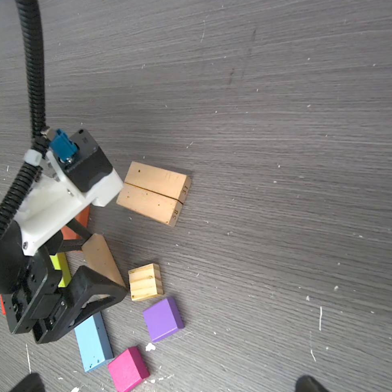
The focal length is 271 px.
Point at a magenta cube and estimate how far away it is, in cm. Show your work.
Location: (129, 371)
Edges: (112, 377), (145, 363)
Size in pixels = √((145 - 112)² + (377 - 363)²) = 36 px
True size ≈ 3.4 cm
Depth = focal length × true size / size in pixels = 271 × 3.4 / 36 = 25.6 cm
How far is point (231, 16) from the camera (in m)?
0.308
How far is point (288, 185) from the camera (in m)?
0.239
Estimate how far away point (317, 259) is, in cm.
21.6
